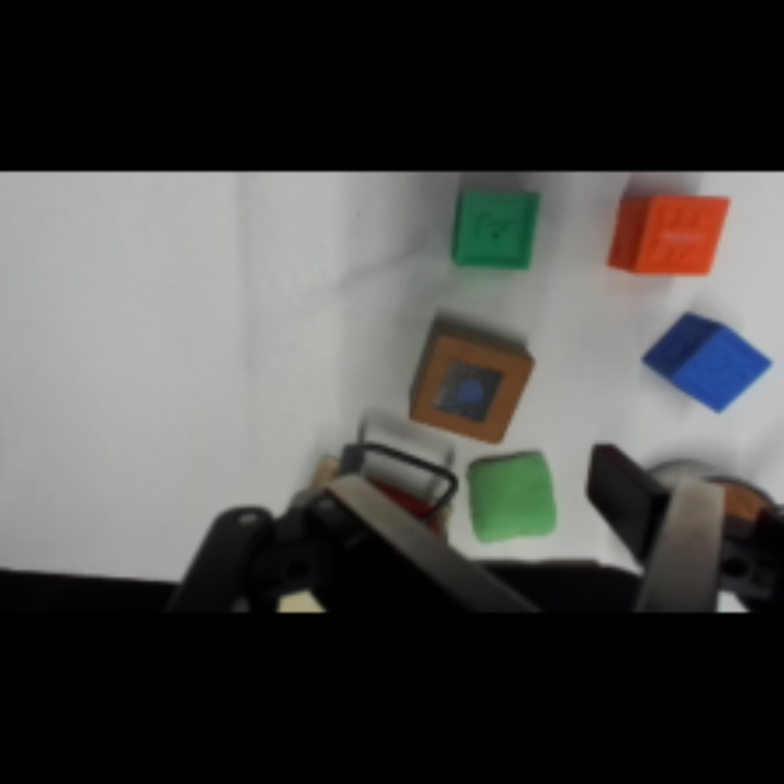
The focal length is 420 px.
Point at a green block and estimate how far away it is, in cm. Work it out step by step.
Location: (491, 229)
Endpoints: (456, 231), (533, 231)
Size in pixels = 533 - 456 = 77 px
Real size ≈ 5.7 cm
Distance from the camera = focal length × real size / size in pixels = 420 × 5.7 / 77 = 31.1 cm
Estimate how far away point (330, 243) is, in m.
0.378
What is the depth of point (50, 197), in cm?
37.7
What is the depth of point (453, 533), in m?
0.481
